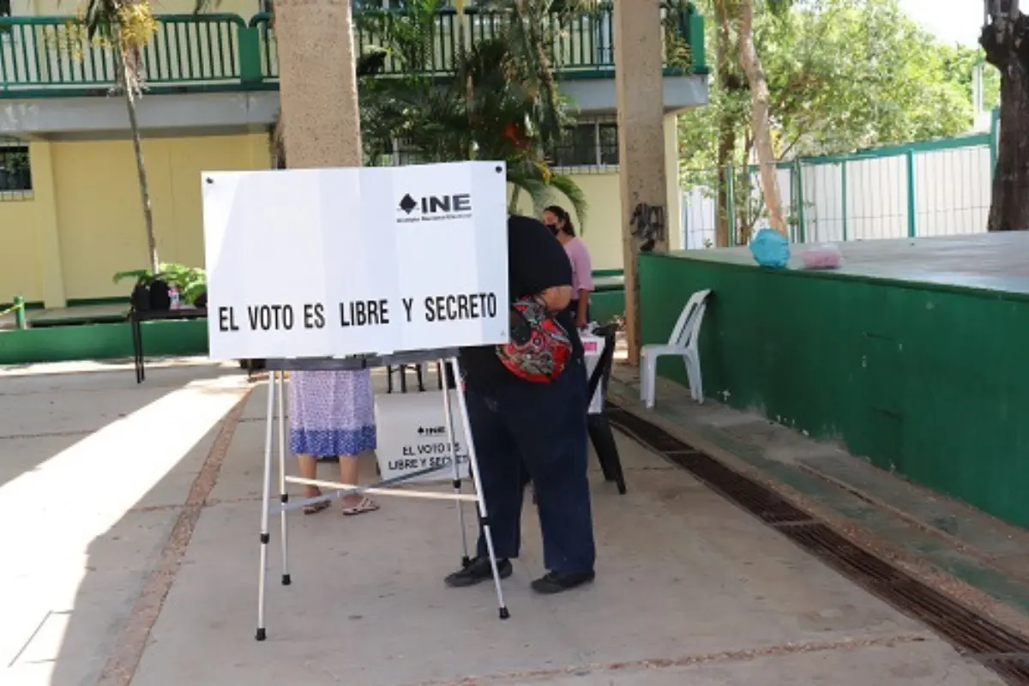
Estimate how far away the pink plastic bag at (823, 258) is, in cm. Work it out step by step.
Edge pixels: (800, 257), (841, 256)
True size ≈ 29.4 cm
Size in the image = √((841 - 800)² + (257 - 256)²) = 41 px
Focal length ≈ 1230 px
Depth = focal length · true size / size in the image = 1230 · 29.4 / 41 = 882.0 cm
